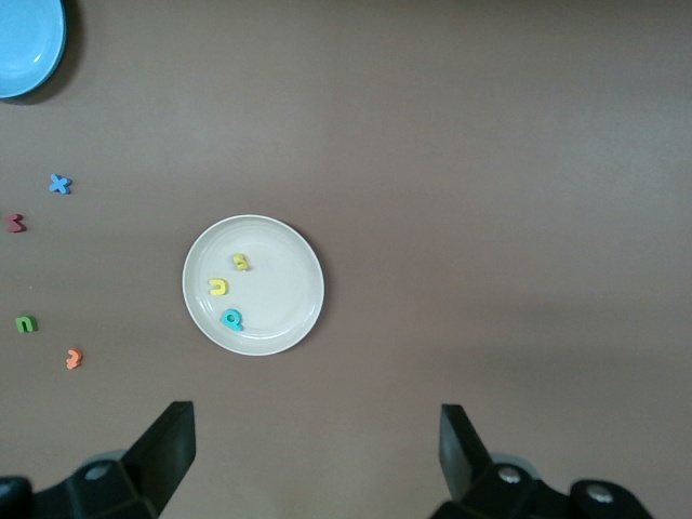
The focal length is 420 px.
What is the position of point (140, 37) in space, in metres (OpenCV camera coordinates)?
(-0.281, -0.302, 0.558)

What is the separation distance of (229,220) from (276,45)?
0.238m

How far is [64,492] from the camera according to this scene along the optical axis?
10.1cm

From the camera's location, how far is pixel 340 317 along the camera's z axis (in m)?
0.603

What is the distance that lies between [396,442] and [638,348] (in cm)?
37.1

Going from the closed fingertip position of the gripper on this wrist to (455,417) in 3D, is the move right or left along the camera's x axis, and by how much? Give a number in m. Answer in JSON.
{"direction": "right", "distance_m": 0.045}

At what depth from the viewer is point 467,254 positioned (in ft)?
1.894

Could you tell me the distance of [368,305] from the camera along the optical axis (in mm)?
598

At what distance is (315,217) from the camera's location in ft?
1.910

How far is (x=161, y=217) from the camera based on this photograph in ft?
1.955

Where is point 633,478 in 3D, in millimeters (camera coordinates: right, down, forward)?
(421, 322, 614)

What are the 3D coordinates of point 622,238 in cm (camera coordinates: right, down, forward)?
(37.0, -3.1, 56.1)

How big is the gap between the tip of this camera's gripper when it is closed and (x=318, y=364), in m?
0.464

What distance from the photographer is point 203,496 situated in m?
0.665

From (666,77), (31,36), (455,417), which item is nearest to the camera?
(455,417)

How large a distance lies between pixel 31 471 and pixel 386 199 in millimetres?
719

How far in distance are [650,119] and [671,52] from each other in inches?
3.22

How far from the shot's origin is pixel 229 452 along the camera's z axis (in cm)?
64.9

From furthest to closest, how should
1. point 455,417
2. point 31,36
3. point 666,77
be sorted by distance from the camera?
point 31,36 → point 666,77 → point 455,417

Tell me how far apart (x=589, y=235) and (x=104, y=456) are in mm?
805

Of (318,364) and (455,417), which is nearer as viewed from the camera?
(455,417)

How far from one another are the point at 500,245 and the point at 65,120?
2.070ft

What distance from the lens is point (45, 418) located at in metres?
0.660

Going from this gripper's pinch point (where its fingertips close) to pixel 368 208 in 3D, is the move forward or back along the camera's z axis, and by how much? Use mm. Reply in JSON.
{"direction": "forward", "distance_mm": 412}

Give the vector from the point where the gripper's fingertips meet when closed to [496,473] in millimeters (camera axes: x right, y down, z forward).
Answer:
(48, -6, -58)

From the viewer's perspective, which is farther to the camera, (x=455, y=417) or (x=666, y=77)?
(x=666, y=77)

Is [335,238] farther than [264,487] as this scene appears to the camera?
No
